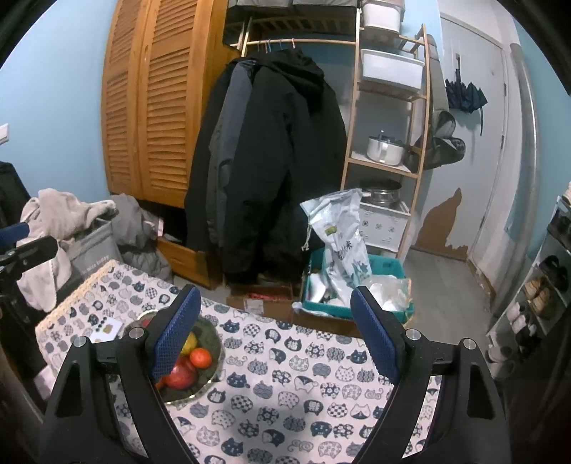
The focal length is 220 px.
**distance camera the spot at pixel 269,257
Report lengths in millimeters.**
798 mm

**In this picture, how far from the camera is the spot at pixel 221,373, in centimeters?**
36.5 cm

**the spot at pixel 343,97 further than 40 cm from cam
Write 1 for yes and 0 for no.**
1

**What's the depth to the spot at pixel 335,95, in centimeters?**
84.5 cm

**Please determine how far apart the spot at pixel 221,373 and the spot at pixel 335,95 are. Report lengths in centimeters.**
109.5 cm

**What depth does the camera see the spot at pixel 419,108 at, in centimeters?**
75.9 cm

